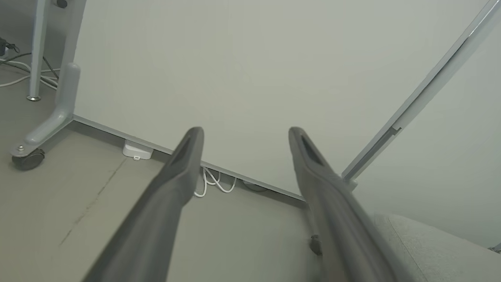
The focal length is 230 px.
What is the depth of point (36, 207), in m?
0.52
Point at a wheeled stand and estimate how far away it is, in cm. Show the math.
Pixel: (26, 153)
Edges: (19, 168), (79, 75)
Apparent size = sqrt((79 - 19)**2 + (168 - 75)**2) = 111 px
Physical size ~ 28.8 cm
Depth = focal length * physical size / apparent size = 230 * 28.8 / 111 = 59.7 cm
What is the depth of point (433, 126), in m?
0.82
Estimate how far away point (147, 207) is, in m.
0.07
